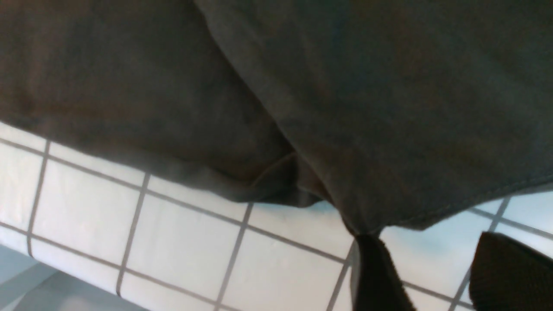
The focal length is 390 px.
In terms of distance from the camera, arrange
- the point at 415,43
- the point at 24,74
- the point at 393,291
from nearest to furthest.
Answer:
the point at 393,291
the point at 415,43
the point at 24,74

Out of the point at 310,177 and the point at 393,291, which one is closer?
the point at 393,291

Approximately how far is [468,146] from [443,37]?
4.1 cm

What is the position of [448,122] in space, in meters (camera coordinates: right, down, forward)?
(0.060, -0.015, 0.145)

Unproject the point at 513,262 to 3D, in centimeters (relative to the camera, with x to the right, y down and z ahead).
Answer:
(5.4, 2.4, 9.3)

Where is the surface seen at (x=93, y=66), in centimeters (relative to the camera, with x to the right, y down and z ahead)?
(-8.3, -4.2, 17.2)

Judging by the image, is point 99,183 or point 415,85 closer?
point 415,85

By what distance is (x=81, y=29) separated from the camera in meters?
0.171

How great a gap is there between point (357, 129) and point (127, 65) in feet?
0.337

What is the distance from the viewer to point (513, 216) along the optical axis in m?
0.159

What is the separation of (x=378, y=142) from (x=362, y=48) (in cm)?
3.6

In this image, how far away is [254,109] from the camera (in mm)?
164

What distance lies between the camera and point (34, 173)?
190 mm

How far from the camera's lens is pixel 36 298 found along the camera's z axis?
0.339m

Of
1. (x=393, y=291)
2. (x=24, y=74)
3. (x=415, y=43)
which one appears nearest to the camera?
(x=393, y=291)

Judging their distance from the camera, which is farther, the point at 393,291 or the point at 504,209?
the point at 504,209

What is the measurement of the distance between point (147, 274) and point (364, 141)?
0.402 feet

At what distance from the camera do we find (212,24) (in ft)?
0.498

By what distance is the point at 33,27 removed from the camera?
0.175m

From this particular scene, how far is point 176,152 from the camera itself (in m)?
0.171

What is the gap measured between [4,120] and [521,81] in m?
0.220

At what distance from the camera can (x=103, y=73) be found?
0.565 feet

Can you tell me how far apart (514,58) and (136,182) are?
6.46 inches
